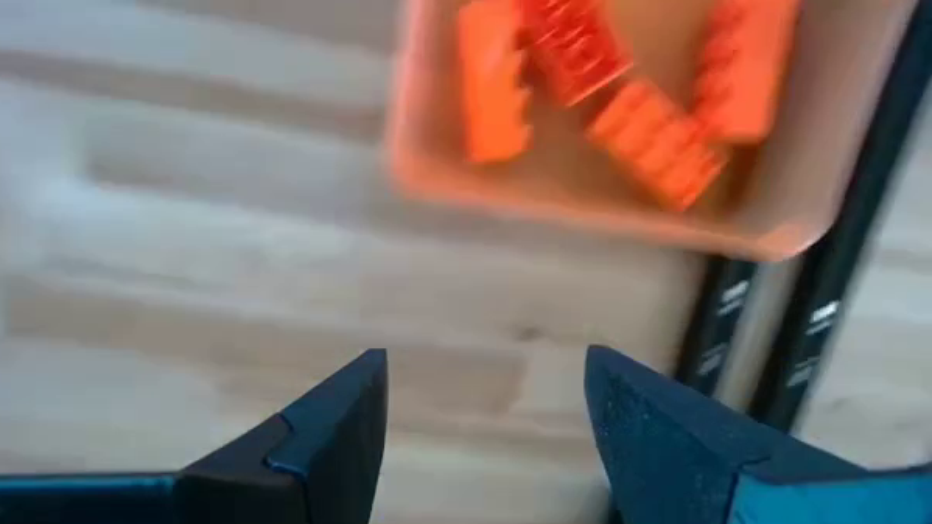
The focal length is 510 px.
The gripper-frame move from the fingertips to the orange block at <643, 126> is 8.3 cm to the right, 4.0 cm up and 15.4 cm forward.
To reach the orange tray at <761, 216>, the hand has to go right.
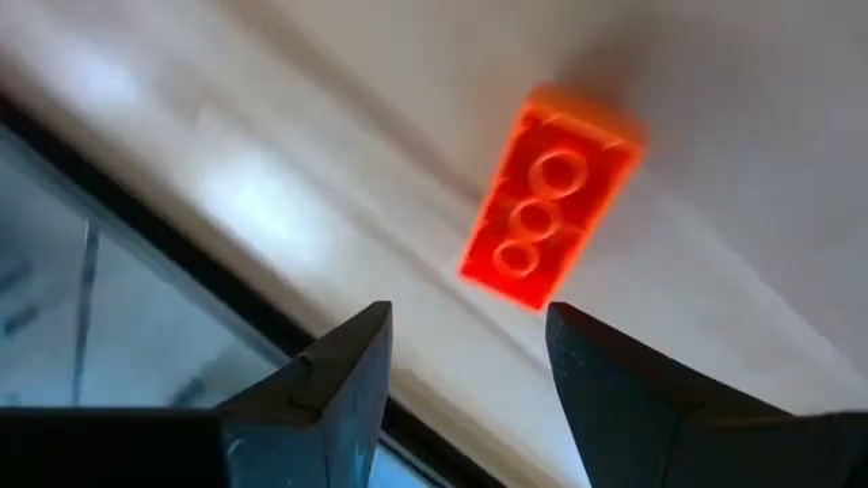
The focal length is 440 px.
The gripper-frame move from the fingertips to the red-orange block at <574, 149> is 2.4 cm to the right, 4.1 cm up and 1.4 cm forward.
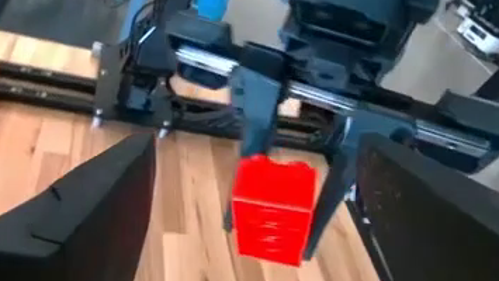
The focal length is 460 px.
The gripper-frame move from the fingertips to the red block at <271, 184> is 0.9 cm to the right, 4.9 cm down and 6.2 cm forward.
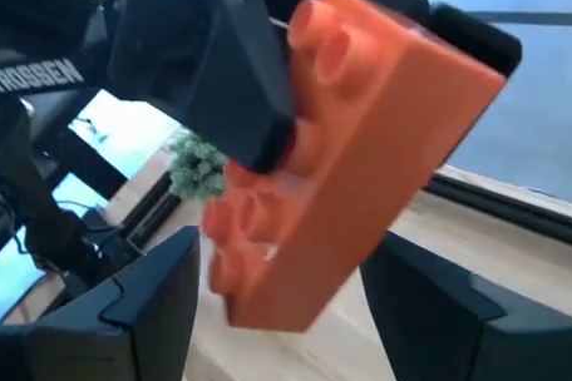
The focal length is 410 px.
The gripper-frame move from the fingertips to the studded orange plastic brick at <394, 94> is 1.2 cm to the right, 4.5 cm up and 3.5 cm back.
